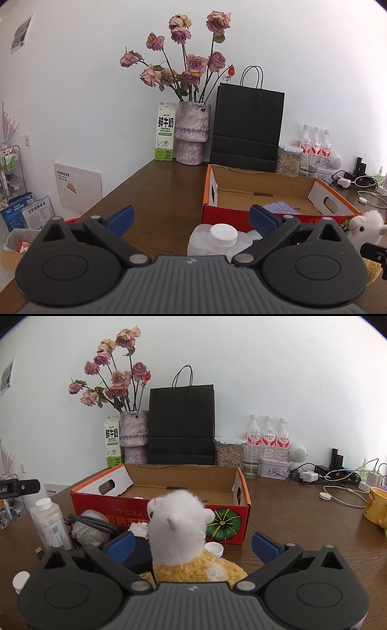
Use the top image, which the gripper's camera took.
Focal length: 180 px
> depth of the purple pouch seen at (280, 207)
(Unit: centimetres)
38.5 cm.
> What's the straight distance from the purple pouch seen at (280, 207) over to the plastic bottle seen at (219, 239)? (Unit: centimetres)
29.2 cm.
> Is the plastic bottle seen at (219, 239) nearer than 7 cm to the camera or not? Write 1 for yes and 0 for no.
0
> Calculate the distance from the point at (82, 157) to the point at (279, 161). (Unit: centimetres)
100.9 cm.
